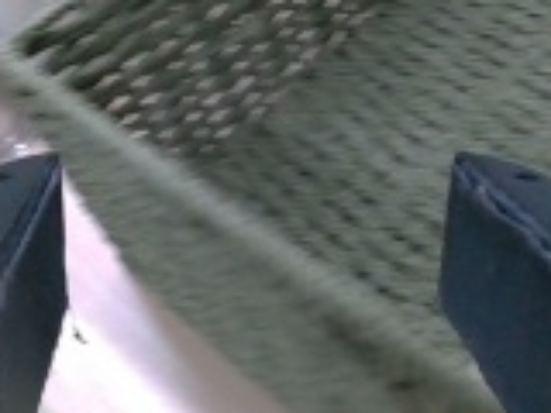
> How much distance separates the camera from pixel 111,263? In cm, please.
30.2
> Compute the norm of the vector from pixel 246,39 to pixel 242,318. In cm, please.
12.1
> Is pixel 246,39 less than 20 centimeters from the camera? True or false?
False
